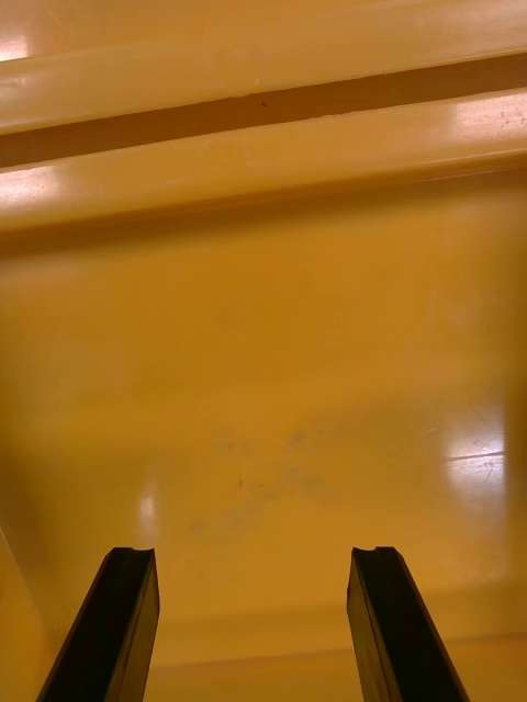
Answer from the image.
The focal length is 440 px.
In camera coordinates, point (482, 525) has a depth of 236 mm.
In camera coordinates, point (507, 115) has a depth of 114 mm.
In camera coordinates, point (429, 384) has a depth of 205 mm.
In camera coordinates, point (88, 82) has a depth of 103 mm.
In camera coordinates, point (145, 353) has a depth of 197 mm.
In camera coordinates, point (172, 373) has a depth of 200 mm.
